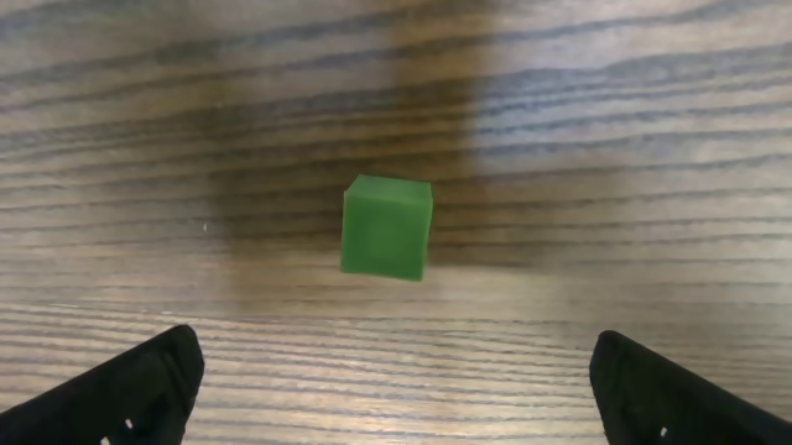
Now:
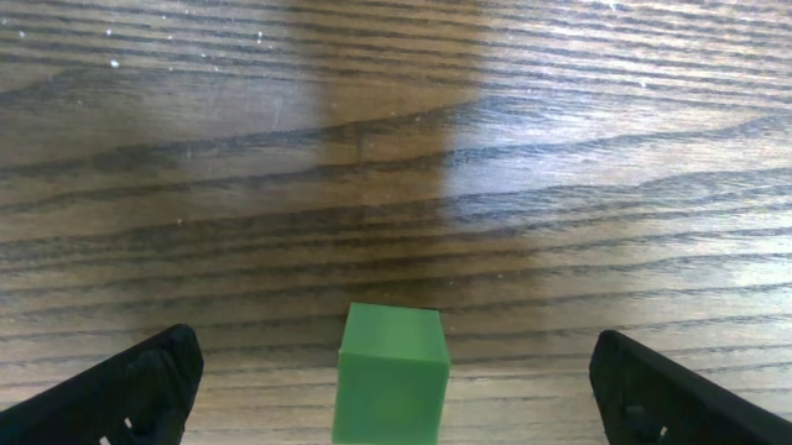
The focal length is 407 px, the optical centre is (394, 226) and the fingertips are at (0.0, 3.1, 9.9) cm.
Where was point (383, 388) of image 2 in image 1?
[379, 227]
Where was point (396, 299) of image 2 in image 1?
[396, 172]
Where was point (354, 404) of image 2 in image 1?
[356, 239]
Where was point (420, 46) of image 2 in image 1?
out of view
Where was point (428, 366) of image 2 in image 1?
[413, 209]
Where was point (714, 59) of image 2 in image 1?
out of view
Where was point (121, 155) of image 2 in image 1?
[174, 49]
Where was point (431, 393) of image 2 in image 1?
[415, 232]
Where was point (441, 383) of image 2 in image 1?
[423, 224]
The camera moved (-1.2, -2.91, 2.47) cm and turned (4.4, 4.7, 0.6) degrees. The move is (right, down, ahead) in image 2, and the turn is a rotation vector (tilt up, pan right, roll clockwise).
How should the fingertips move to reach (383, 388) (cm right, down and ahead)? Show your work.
Match in image 1: (379, 227)
Lens distortion: small
Without the rotation = (379, 227) rotated by (-4.4, -4.7, -0.6) degrees = (345, 259)
Parallax in y = 259 − 388 = -129 px
Pixels from centre = 259 − 226 = 33 px
Depth = (focal length × move down − pixels from centre × move ahead) ÷ parallax = (407 × (-2.91) − 33 × 2.47) ÷ (-129) = (-1184.37 − 81.51) ÷ (-129) = -1265.88 ÷ (-129) = 9.8 cm
Right of the camera = (x − centre x) × depth ÷ focal length = (383 − 394) × 9.8 ÷ 407 = -0.3 cm
Down from the camera = (y − centre y) × depth ÷ focal length = (388 − 226) × 9.8 ÷ 407 = 3.9 cm
From the fingertips = (right, down, depth) − fingertips = (-0.3, 3.9, 9.8) − (0.0, 3.1, 9.9) = (-0.3, 0.8, -0.1) cm
Between the fingers? yes
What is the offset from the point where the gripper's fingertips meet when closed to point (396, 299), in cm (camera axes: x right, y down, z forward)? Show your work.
Match in image 1: (396, 172)
Lens distortion: small
Without the rotation = (396, 172) rotated by (-4.4, -4.7, -0.6) degrees = (362, 204)
Parallax in y = 204 − 299 = -95 px
Pixels from centre = 204 − 226 = -22 px
Depth = (focal length × move down − pixels from centre × move ahead) ÷ parallax = (407 × (-2.91) − (-22) × 2.47) ÷ (-95) = (-1184.37 − (-54.34)) ÷ (-95) = -1130.03 ÷ (-95) = 11.9 cm
Right of the camera = (x − centre x) × depth ÷ focal length = (396 − 394) × 11.9 ÷ 407 = 0.1 cm
Down from the camera = (y − centre y) × depth ÷ focal length = (299 − 226) × 11.9 ÷ 407 = 2.1 cm
From the fingertips = (right, down, depth) − fingertips = (0.1, 2.1, 11.9) − (0.0, 3.1, 9.9) = (0.1, -1.0, 2.0) cm
Between the fingers? no
